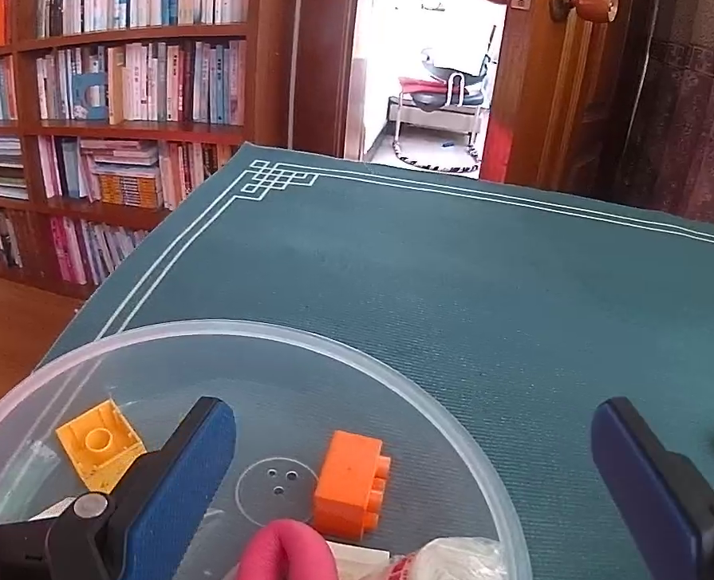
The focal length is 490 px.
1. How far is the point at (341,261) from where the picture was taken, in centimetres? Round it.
Approx. 35 centimetres
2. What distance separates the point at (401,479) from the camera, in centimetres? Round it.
Approx. 19 centimetres
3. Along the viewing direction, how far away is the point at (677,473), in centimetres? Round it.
Approx. 7 centimetres
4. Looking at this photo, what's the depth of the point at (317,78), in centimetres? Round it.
Approx. 116 centimetres
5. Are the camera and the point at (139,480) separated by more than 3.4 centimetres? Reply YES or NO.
YES
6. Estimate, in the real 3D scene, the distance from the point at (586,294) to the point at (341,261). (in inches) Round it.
Approx. 7 inches
